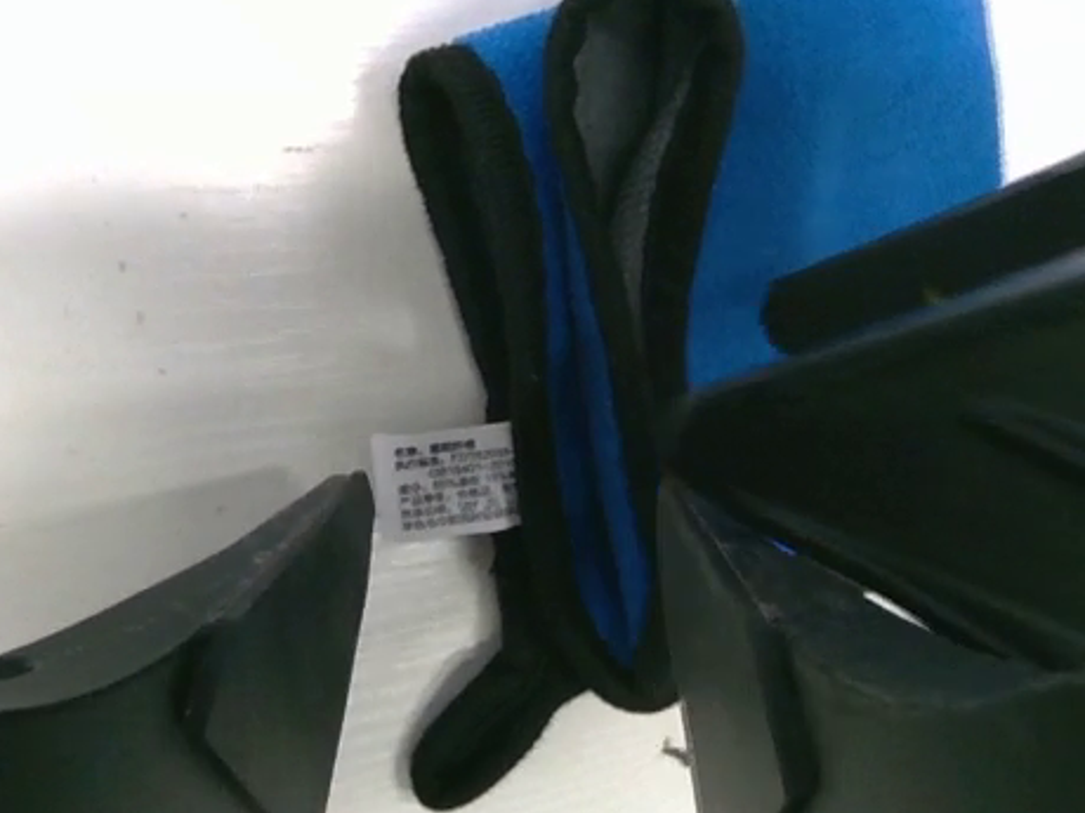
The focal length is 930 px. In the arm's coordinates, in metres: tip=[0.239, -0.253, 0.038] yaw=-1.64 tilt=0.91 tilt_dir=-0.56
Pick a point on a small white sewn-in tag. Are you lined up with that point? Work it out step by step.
Small white sewn-in tag: pixel (444, 481)
Spot straight below the gripper: (450, 470)
Offset right in the picture ≈ -0.001 m
Offset up in the picture ≈ -0.002 m
Picture right, in the arm's axes = (cos(yaw), sin(yaw)) = (cos(-1.64), sin(-1.64)) = (-0.069, -0.998)
Picture up, in the arm's axes = (-sin(yaw), cos(yaw)) = (0.998, -0.069)
Move = offset right * picture right + offset up * picture up = -0.001 * (-0.069, -0.998) + (-0.002) * (0.998, -0.069) = (-0.002, 0.001) m
New position = tip + move = (0.239, -0.253) + (-0.002, 0.001) = (0.237, -0.252) m
Length of the move = sqrt((-0.002)^2 + 0.001^2) = 0.002 m
Lined up (within 0.02 m)? 0.002 < 0.02, so yes
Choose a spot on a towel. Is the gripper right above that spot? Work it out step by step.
Towel: pixel (781, 76)
Spot straight below the gripper: (450, 470)
Offset right in the picture ≈ 0.061 m
Offset up in the picture ≈ 0.073 m
Picture right, in the arm's axes = (cos(yaw), sin(yaw)) = (cos(-1.64), sin(-1.64)) = (-0.069, -0.998)
Picture up, in the arm's axes = (-sin(yaw), cos(yaw)) = (0.998, -0.069)
Move = offset right * picture right + offset up * picture up = 0.061 * (-0.069, -0.998) + 0.073 * (0.998, -0.069) = (0.069, -0.066) m
New position = tip + move = (0.239, -0.253) + (0.069, -0.066) = (0.308, -0.319) m
Length of the move = sqrt(0.069^2 + (-0.066)^2) = 0.095 m
Lined up (within 0.02 m)? 0.095 >= 0.02, so no
